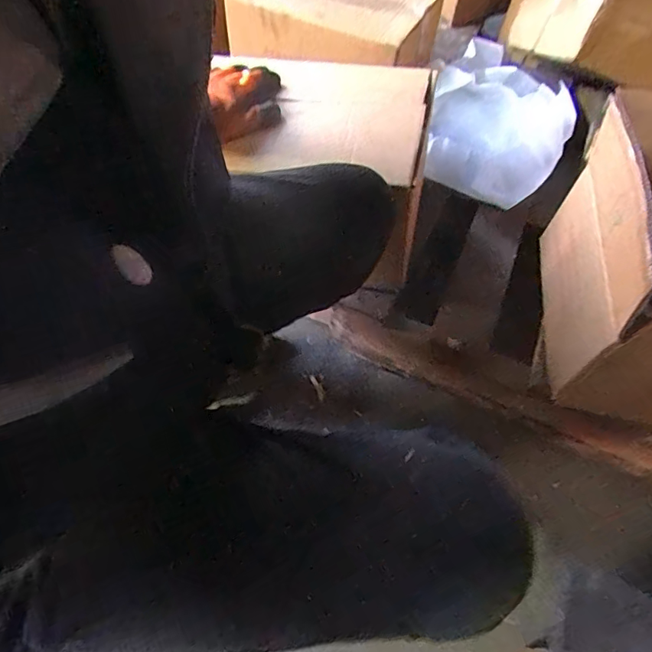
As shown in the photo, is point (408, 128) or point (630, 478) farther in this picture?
point (630, 478)

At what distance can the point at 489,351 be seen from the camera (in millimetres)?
743

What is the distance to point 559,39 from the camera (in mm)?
1024

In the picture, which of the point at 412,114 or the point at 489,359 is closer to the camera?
the point at 412,114

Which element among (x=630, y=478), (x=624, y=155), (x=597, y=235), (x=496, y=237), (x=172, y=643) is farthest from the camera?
(x=496, y=237)

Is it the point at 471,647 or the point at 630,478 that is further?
the point at 630,478

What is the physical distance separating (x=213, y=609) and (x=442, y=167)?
2.643 feet

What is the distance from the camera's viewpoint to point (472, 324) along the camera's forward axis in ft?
2.487

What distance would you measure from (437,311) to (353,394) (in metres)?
0.201

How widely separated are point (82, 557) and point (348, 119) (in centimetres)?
57.0

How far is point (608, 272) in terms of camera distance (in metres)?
0.564

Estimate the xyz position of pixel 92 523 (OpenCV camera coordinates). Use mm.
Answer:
(-158, 133, 319)

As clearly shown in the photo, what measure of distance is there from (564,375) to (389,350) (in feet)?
0.823

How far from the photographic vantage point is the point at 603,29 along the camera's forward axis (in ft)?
3.569

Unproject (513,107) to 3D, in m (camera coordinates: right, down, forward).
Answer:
(0.356, -0.415, 0.898)

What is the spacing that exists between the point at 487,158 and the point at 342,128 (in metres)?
0.356

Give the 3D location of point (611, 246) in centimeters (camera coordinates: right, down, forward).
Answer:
(34.3, -9.6, 56.9)

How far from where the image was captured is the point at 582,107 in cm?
104.4

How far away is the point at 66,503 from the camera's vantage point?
317mm

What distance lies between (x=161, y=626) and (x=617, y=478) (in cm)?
68.7

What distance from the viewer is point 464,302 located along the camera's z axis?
0.782 metres

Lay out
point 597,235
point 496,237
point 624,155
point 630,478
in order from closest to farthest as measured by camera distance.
point 624,155 < point 597,235 < point 630,478 < point 496,237

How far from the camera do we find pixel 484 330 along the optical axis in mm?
759
